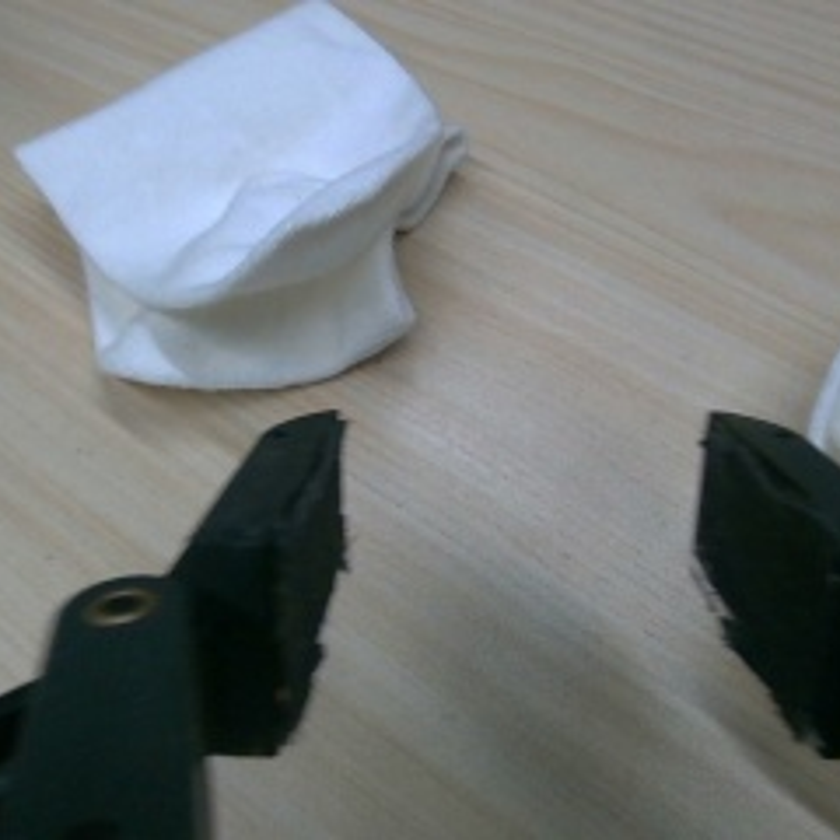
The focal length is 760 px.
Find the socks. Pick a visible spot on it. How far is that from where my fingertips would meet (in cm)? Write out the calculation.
Where the fingertips would meet: pixel (513, 463), depth ≈ 11.2 cm
Socks: pixel (243, 211), depth ≈ 15.0 cm
Ahead = object depth − fingertip depth = 15.0 − 11.2 = 3.8 cm
Right of the fingertips ≈ -5.0 cm
Down from the fingertips ≈ -4.8 cm
Total distance = √(ahead² + right² + down²) = √(3.8² + (-5.0)² + (-4.8)²) = 7.9 cm
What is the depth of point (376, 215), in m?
0.145
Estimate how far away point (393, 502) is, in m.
0.140
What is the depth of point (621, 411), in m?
0.150
